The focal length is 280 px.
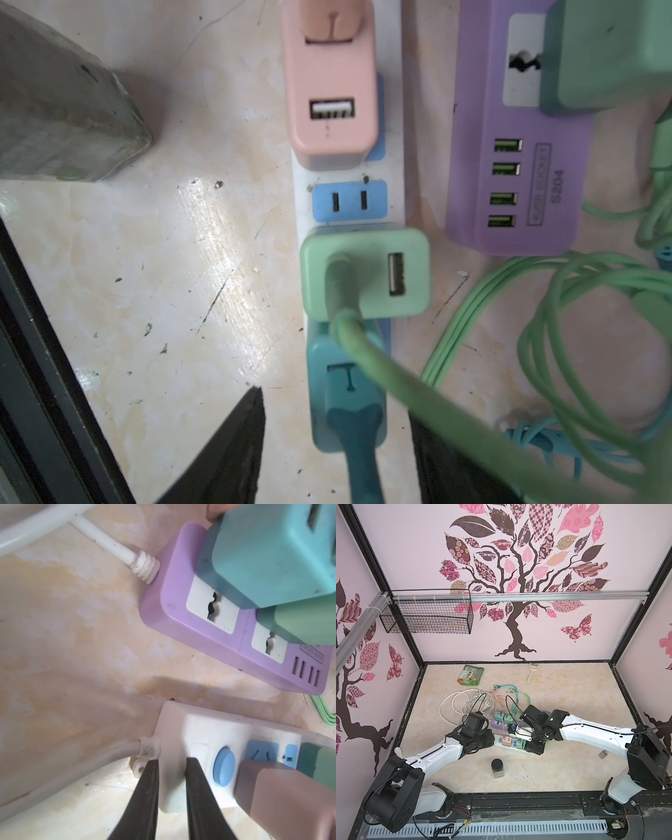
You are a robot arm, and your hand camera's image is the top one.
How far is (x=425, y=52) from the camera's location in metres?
0.141

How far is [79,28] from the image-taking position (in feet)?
0.446

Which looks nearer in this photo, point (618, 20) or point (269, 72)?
point (618, 20)

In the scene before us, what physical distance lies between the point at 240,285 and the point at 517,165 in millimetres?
151

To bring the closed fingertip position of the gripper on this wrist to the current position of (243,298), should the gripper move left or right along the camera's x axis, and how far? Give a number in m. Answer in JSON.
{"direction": "left", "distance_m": 0.052}

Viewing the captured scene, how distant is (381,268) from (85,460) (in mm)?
226

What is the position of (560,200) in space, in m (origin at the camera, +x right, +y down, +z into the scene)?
(0.101, -0.022, 0.127)

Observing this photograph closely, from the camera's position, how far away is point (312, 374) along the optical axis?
8.3cm

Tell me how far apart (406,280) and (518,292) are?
0.119 m

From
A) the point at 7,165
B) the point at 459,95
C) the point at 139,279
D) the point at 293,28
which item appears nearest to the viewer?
the point at 293,28

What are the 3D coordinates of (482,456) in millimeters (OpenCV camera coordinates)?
(26, 34, 53)

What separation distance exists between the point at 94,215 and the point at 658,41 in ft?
0.771

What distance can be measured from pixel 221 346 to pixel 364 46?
160 millimetres

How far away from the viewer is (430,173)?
15.2 centimetres

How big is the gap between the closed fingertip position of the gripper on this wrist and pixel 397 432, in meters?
0.112

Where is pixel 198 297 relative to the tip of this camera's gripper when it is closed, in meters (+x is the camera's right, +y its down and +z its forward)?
(-0.078, -0.022, 0.067)

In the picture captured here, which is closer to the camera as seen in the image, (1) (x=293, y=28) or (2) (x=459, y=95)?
(1) (x=293, y=28)

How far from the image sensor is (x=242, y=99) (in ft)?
0.471

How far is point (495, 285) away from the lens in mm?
161

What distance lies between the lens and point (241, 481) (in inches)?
3.17

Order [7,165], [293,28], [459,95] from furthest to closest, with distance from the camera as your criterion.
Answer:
1. [459,95]
2. [7,165]
3. [293,28]

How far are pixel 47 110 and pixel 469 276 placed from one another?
0.195 m

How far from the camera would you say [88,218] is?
0.504ft

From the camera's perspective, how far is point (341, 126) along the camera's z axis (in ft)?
0.255

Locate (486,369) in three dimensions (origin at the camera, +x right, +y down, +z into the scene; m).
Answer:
(0.092, 0.067, 0.176)

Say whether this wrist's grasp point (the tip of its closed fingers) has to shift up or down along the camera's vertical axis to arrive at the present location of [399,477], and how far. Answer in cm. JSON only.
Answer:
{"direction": "down", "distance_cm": 9.0}

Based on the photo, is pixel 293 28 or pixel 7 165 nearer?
pixel 293 28
